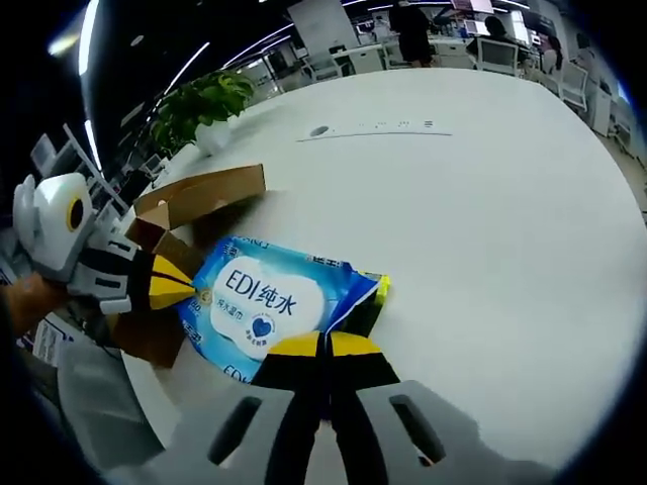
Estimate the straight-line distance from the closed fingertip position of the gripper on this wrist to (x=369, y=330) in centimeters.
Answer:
2.6

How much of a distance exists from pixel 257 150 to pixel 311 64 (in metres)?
3.10

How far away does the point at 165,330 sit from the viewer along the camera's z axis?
18.1cm

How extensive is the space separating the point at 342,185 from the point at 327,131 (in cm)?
18.8

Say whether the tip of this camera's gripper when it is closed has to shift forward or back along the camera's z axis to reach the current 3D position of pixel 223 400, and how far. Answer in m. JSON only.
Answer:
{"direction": "back", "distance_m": 0.080}

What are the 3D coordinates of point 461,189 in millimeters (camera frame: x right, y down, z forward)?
(145, -53, 188)

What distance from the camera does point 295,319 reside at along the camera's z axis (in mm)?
135

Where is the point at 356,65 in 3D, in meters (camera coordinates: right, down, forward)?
(0.426, -2.323, 2.120)

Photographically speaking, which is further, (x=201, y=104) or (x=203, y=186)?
(x=201, y=104)

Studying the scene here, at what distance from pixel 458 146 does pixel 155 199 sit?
592 millimetres

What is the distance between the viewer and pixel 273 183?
0.33 metres

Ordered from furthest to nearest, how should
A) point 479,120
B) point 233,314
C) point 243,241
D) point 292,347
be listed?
point 479,120 → point 243,241 → point 233,314 → point 292,347

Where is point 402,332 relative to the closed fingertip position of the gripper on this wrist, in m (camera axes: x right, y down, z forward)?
(0.045, 0.012, 0.008)

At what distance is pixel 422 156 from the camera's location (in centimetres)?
24.1

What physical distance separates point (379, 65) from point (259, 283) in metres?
3.04

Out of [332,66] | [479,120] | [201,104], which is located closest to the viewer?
[479,120]

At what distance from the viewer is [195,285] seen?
0.18 metres

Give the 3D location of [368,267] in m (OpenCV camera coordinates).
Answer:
(0.038, 0.024, 0.179)

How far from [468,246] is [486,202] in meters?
0.06

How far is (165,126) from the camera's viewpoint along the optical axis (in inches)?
19.14

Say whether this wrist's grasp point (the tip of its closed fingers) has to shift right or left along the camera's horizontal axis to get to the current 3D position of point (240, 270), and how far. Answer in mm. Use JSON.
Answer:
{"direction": "left", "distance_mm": 86}

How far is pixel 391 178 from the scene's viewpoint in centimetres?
23.5

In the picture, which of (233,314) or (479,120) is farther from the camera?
(479,120)

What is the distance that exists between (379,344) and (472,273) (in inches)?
3.61

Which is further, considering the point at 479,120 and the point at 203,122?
the point at 203,122

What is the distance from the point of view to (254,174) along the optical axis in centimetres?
27.3

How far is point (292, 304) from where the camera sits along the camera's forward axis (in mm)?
142
